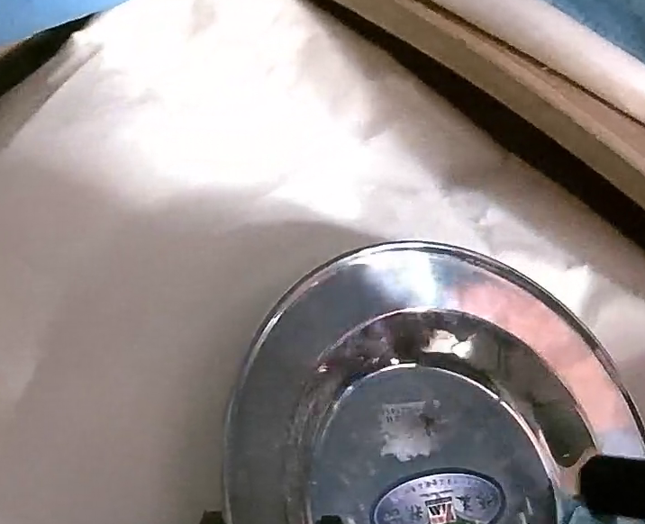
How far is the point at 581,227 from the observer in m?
0.292

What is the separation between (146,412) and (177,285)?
0.043 m

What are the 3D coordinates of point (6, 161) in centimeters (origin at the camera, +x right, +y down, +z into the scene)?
(-9.0, -3.2, 18.0)

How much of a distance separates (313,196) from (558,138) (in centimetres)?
9.5

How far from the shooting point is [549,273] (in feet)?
0.897

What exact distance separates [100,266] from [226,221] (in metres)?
0.050

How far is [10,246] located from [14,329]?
0.079 feet

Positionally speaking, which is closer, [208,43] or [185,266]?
[185,266]

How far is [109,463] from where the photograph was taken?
16.8 centimetres

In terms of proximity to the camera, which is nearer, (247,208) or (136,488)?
(136,488)

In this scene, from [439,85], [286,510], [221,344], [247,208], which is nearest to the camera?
[286,510]

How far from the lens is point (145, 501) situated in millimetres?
166

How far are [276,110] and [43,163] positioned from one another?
10.3 cm

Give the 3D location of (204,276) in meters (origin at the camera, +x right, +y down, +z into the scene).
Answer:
(-0.037, 0.004, 0.213)

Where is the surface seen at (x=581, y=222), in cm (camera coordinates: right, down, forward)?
(11.8, -2.1, 29.3)

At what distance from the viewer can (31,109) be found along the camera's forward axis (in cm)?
19.6

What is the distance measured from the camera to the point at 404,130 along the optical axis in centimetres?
27.9

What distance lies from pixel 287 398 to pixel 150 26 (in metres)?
0.151

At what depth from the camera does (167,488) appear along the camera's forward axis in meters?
0.171

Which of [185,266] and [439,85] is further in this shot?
[439,85]

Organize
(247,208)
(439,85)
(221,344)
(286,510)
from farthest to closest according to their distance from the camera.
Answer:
(439,85), (247,208), (221,344), (286,510)

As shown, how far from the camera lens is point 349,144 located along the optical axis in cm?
27.3

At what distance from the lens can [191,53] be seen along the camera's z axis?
0.249 m
